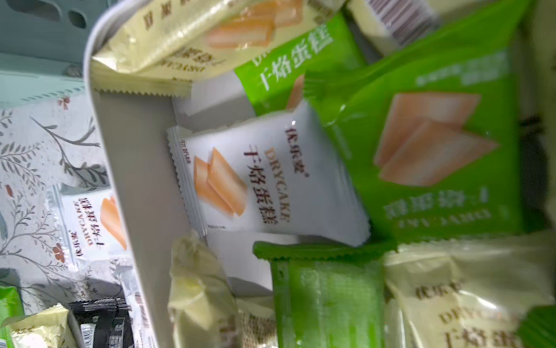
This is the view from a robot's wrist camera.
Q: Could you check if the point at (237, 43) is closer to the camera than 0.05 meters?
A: no
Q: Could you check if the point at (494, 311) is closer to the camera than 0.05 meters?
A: no
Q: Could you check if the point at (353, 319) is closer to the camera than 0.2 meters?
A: yes
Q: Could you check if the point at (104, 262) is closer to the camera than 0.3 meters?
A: yes
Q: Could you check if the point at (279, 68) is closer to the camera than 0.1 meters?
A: no
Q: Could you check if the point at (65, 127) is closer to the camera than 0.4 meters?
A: yes
